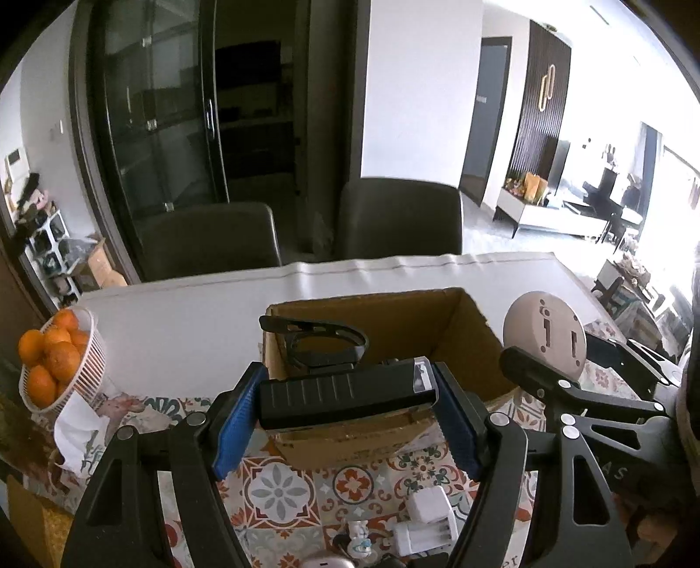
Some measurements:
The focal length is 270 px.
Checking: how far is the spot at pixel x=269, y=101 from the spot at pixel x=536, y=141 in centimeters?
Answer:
284.6
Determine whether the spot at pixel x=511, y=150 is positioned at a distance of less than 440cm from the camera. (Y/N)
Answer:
Y
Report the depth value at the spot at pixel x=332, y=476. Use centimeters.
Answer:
28.2
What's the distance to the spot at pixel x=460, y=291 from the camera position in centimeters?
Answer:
30.7
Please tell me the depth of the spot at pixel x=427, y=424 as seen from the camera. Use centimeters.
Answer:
19.4
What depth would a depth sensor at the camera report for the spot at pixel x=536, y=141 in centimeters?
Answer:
189.8
